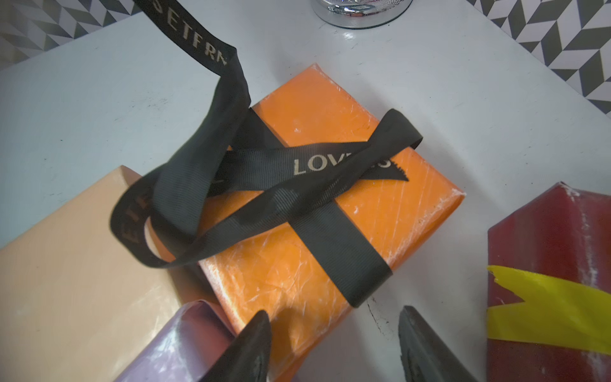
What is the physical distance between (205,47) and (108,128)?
8.92 inches

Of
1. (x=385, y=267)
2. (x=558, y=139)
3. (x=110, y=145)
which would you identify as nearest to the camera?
(x=385, y=267)

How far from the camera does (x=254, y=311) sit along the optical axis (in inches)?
3.98

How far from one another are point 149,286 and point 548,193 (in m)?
0.24

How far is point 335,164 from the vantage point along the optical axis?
0.413 feet

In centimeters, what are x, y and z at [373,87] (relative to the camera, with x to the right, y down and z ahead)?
(7.1, -12.3, 26.1)

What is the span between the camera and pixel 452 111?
241 millimetres

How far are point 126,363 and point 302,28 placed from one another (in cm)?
37.3

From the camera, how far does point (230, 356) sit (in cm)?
6.7

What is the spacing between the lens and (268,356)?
0.09 m

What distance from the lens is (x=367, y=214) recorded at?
11.5 centimetres

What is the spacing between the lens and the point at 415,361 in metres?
0.07

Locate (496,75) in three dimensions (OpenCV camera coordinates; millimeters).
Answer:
(219, -136, 258)

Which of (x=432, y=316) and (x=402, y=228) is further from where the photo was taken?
(x=432, y=316)

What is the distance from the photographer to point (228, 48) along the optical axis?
15.5 cm

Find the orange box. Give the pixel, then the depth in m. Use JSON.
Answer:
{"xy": [291, 275], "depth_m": 0.107}

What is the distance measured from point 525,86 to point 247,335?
1.181 ft

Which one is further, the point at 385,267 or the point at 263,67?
the point at 263,67
